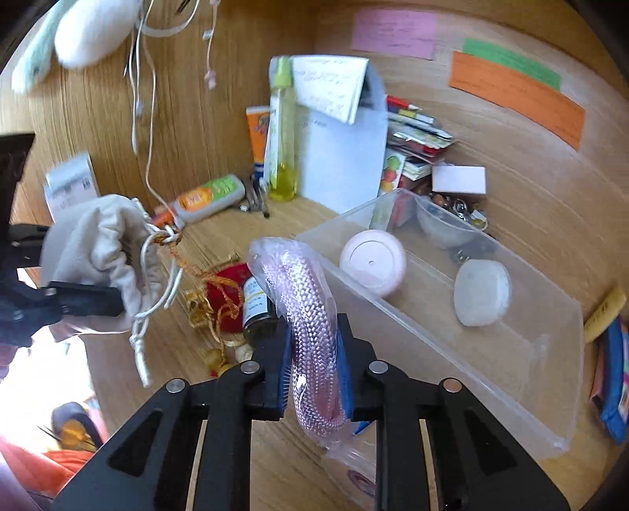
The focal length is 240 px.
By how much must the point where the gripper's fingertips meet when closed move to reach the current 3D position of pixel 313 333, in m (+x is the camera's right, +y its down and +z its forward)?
(0.000, -0.004, -0.025)

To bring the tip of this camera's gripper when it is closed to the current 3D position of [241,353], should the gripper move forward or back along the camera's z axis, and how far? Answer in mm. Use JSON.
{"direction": "forward", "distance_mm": 50}

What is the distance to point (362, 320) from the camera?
15.8cm

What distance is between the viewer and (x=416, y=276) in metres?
0.256

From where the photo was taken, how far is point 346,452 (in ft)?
0.420

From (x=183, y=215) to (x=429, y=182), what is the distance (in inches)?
13.22

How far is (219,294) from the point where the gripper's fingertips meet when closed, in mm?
110

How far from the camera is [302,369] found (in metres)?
0.100

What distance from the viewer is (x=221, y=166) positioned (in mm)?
362

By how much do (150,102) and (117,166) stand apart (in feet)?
0.322

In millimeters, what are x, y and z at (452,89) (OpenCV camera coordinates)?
(200, -242, 234)

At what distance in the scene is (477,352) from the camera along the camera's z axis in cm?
18.3

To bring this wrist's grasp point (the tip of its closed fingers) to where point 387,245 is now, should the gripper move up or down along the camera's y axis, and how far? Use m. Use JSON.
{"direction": "up", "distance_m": 0.050}

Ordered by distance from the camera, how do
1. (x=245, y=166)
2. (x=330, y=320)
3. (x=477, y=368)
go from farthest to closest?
(x=245, y=166), (x=477, y=368), (x=330, y=320)

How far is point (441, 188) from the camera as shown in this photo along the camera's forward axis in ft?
0.860

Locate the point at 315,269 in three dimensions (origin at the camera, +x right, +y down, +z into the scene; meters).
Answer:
(0.002, 0.004, 0.119)

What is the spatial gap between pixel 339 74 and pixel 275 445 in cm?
32.1

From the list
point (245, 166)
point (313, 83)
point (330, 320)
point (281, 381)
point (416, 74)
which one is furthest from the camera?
point (245, 166)

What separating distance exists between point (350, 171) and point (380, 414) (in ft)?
0.944

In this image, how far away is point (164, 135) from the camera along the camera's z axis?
26.5cm

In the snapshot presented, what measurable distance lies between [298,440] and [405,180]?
0.931 feet

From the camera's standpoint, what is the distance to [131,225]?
11.1cm

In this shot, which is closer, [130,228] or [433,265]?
[130,228]

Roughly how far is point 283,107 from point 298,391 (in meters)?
0.314

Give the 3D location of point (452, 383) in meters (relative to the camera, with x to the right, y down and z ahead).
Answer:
(0.048, 0.042, 0.065)

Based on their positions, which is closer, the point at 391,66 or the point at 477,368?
the point at 477,368

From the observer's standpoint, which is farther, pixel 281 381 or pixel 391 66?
pixel 391 66
